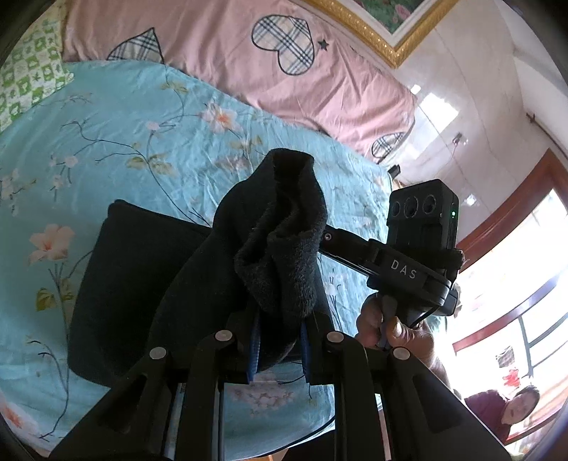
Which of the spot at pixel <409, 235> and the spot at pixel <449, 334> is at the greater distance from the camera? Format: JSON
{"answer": "spot at pixel <449, 334>"}
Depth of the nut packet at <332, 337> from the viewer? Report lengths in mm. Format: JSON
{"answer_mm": null}
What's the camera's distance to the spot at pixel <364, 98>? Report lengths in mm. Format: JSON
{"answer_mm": 592}
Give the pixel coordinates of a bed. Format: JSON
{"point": [142, 117]}
